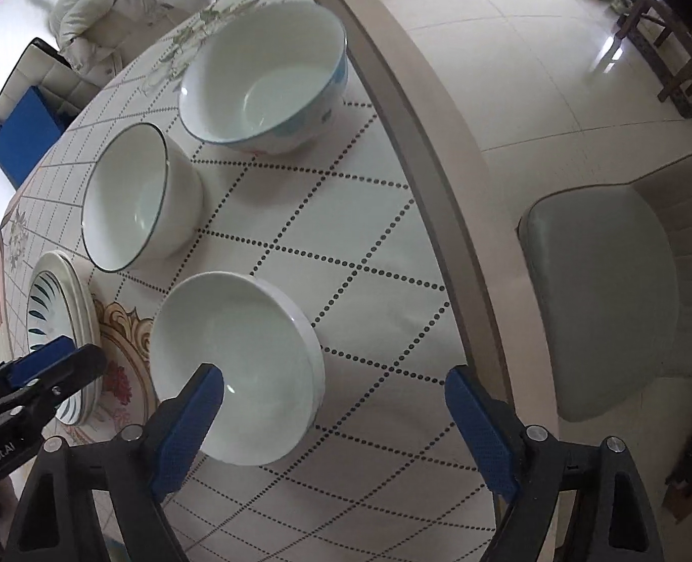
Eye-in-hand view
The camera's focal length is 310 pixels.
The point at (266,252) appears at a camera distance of 209 millimeters.
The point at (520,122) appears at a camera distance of 808 millimeters.
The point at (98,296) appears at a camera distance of 254 millimeters.
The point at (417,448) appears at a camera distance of 183 millimeters.
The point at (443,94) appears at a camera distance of 181 millimeters.
